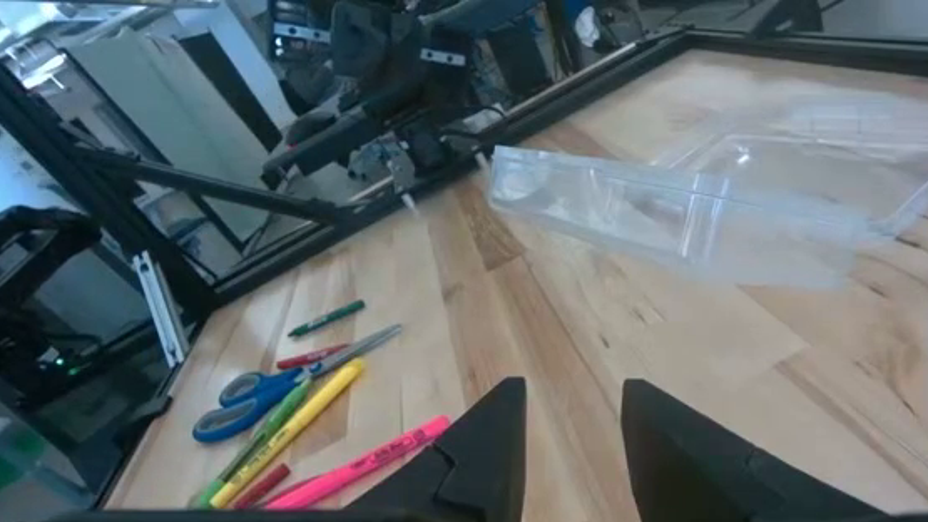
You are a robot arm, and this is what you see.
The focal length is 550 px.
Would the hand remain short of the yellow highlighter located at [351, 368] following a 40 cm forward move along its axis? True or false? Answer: false
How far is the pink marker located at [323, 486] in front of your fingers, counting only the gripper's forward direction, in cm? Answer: 17.1
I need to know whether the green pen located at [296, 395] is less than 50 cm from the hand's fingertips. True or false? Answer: true
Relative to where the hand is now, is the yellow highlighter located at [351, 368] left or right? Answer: left
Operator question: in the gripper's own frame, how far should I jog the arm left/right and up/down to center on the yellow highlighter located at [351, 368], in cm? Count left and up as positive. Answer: (14.5, -13.7)
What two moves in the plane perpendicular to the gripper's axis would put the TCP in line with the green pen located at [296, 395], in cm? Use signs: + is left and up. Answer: (19.0, -15.9)
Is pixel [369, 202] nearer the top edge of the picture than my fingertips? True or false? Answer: true
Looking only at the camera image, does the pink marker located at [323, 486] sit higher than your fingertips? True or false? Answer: false
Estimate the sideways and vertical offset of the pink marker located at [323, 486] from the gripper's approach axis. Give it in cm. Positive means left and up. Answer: (13.1, -15.9)
